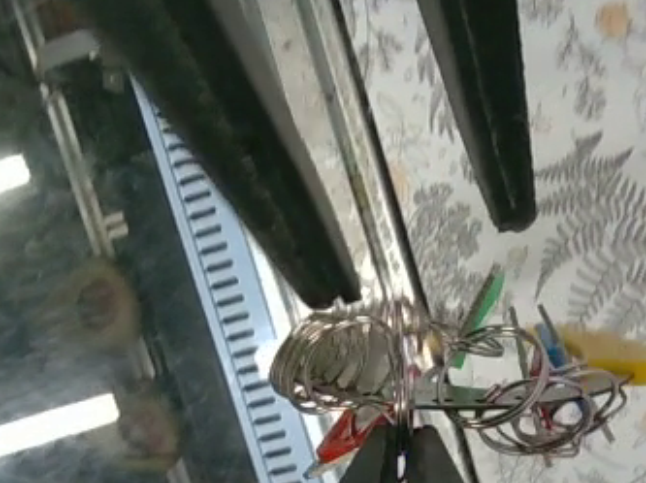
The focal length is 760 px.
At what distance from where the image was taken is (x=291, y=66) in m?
0.46

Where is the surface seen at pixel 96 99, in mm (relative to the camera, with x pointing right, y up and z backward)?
(-136, 85, -493)

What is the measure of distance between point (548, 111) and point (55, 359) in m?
0.34

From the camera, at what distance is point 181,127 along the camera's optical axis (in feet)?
0.28

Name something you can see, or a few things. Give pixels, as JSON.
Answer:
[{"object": "keyring", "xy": [363, 365]}]

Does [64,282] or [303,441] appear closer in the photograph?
[303,441]

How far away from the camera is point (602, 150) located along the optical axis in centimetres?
41.5

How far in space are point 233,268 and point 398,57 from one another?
158 millimetres

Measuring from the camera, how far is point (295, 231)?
0.09 m

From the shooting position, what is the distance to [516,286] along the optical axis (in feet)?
1.41

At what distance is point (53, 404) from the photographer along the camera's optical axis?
1.674 ft

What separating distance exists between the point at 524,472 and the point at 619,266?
0.437ft

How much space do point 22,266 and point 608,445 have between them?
38.3cm

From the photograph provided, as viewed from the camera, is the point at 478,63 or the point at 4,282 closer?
the point at 478,63

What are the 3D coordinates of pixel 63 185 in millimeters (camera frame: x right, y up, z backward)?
(-161, 33, -501)

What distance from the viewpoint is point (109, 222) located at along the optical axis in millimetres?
494

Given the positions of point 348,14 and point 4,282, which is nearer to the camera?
point 348,14

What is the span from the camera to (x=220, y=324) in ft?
1.56
